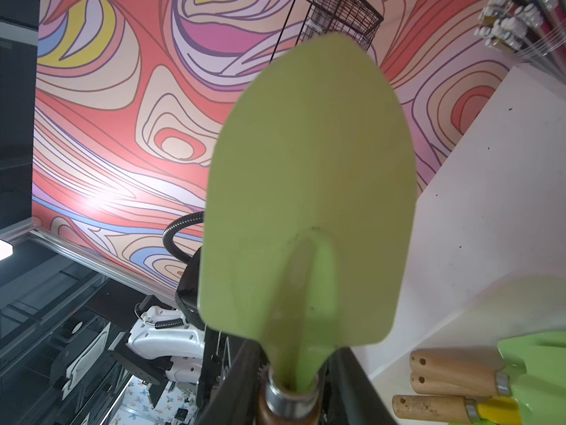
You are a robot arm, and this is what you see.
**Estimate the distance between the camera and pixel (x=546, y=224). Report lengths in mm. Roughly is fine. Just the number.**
266

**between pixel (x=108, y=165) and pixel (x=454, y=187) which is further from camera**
pixel (x=108, y=165)

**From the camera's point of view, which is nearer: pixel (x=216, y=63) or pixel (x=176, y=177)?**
pixel (x=216, y=63)

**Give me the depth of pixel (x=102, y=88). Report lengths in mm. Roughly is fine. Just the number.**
584

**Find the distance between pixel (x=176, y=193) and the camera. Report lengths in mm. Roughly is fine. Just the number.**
661

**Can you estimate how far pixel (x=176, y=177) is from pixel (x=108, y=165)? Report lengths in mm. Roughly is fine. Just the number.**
183

